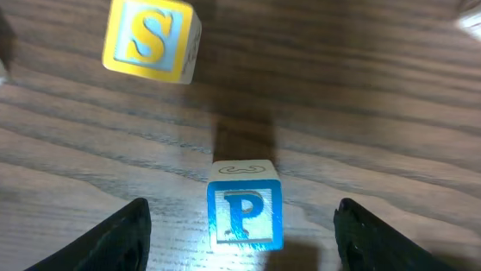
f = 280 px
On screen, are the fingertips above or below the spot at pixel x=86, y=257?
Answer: Above
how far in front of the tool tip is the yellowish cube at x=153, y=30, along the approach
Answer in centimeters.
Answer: 3.7 cm
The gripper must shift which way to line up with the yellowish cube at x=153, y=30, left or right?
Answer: Left
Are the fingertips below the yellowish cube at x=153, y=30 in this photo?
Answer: Yes
